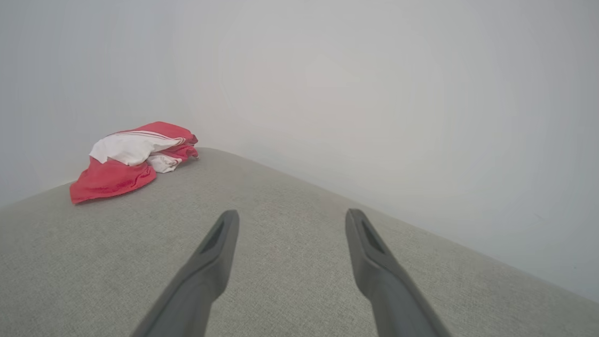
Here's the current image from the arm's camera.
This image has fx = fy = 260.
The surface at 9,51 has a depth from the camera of 24in.
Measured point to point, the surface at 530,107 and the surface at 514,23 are 5in apart.
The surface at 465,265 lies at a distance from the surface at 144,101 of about 41in.
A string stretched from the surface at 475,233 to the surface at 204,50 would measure 31in.
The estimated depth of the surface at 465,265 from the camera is 14in.
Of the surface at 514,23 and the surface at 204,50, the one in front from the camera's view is the surface at 514,23.
